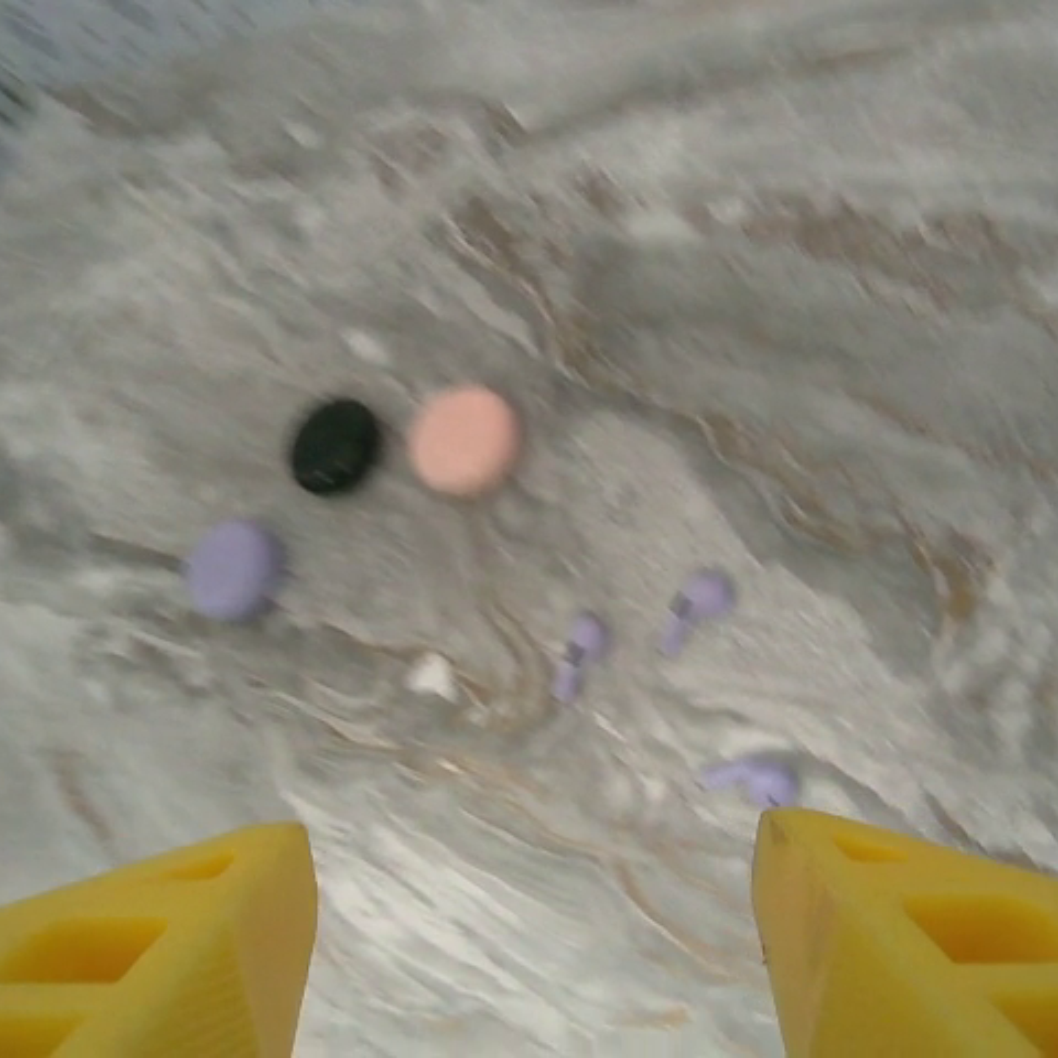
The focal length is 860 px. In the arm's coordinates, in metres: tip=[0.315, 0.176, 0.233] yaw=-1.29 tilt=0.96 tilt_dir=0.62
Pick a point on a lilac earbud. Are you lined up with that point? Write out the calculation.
Lilac earbud: pixel (708, 594)
Going straight down, the gripper lands at: (826, 897)
Offset right in the image ≈ -0.025 m
Offset up in the image ≈ 0.103 m
Image right, in the arm's axes = (cos(yaw), sin(yaw)) = (cos(-1.29), sin(-1.29)) = (0.277, -0.961)
Image up, in the arm's axes = (-sin(yaw), cos(yaw)) = (0.961, 0.277)
Move = offset right * image right + offset up * image up = -0.025 * (0.277, -0.961) + 0.103 * (0.961, 0.277) = (0.092, 0.053) m
Goal = tip + move = (0.315, 0.176) + (0.092, 0.053) = (0.407, 0.229) m
Distance to move = sqrt(0.092^2 + 0.053^2) = 0.106 m
Lined up (within 0.02 m)? 0.106 >= 0.02, so no
